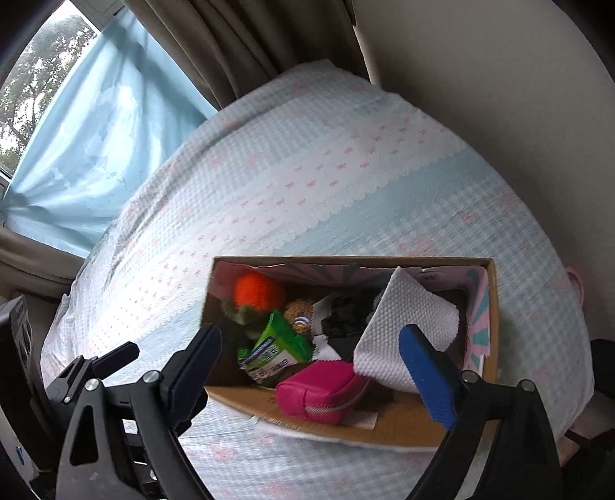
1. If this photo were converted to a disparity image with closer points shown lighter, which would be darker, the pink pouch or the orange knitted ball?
The orange knitted ball
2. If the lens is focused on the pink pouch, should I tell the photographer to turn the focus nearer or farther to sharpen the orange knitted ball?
Farther
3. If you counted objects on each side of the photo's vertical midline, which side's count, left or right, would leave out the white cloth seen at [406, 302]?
Left
